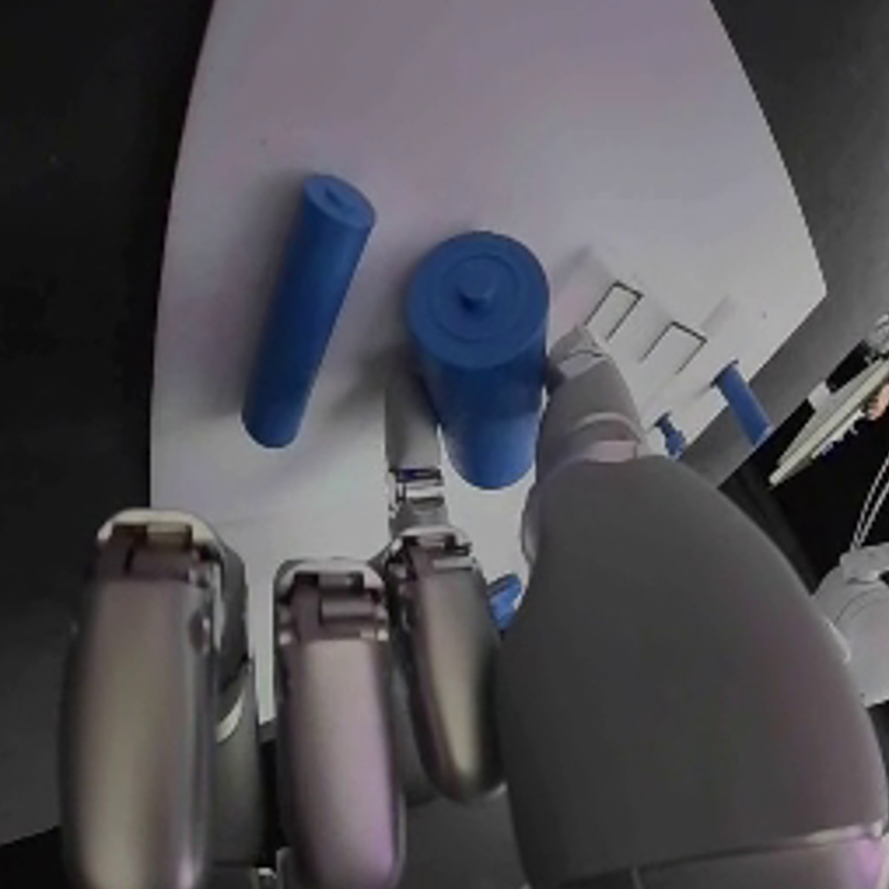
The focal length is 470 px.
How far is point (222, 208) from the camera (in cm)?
6.9
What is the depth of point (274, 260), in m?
0.083
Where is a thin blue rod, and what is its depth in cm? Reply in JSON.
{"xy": [302, 302], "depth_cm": 7.8}
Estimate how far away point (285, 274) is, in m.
0.076
